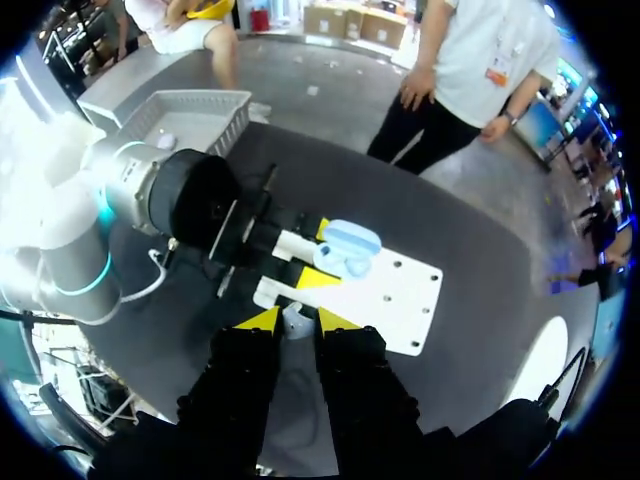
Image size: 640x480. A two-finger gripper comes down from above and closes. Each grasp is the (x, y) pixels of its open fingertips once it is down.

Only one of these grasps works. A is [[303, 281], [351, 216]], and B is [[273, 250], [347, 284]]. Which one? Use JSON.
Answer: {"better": "A", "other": "finger_hits_object"}

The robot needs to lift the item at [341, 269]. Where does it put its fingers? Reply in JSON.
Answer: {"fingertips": [[305, 240], [378, 271]]}

